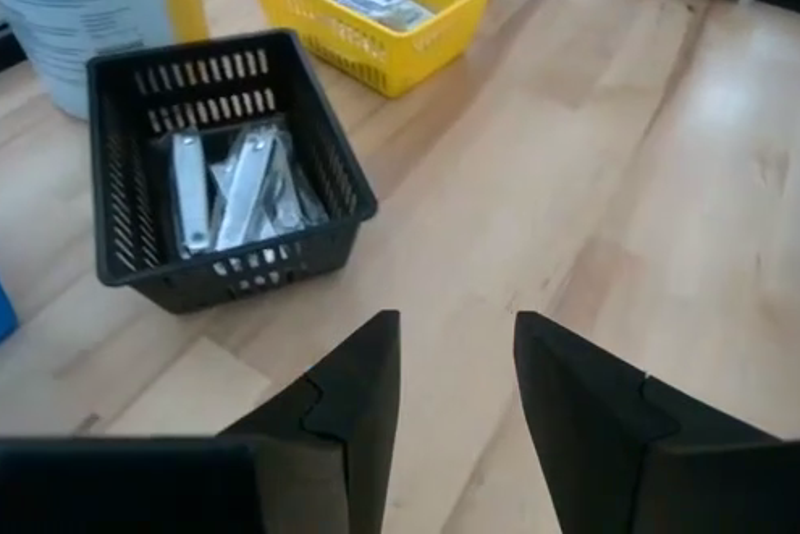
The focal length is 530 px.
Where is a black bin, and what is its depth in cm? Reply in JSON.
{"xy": [217, 83], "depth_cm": 30.7}
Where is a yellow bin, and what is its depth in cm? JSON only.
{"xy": [385, 57], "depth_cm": 32.4}
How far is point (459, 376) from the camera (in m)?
0.240
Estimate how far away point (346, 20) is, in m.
0.322
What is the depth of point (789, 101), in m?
0.391
